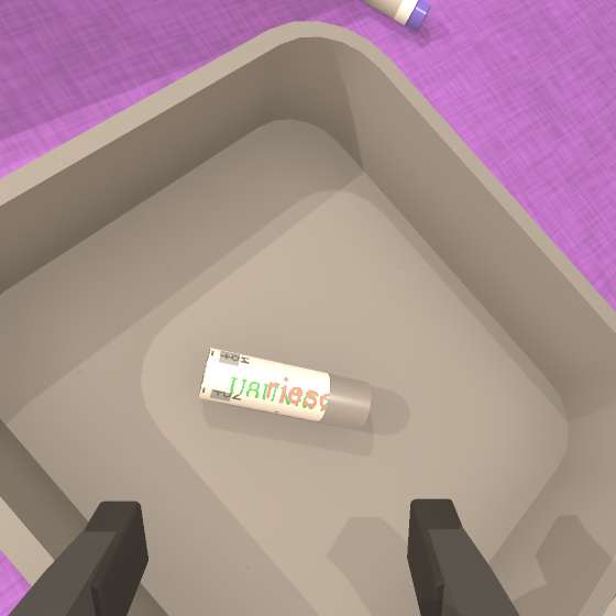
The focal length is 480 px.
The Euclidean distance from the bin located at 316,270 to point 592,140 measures 21 cm.
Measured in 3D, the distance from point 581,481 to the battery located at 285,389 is 14 cm.
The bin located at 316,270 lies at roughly 23 cm from the camera.
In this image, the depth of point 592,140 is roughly 31 cm.
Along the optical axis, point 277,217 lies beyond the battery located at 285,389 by 4 cm.
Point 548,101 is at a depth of 30 cm.
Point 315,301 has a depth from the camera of 23 cm.
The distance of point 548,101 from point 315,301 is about 21 cm.
